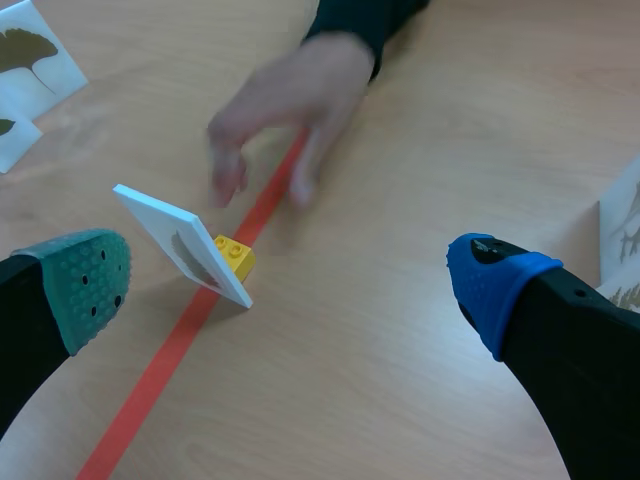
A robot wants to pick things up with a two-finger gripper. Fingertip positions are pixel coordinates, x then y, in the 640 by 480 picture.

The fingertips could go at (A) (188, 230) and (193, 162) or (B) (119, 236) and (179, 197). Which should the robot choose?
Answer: B

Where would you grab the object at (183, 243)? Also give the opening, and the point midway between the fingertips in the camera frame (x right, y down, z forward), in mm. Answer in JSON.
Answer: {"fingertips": [[128, 216], [225, 252]], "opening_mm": 78, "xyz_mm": [-94, -3, 243]}

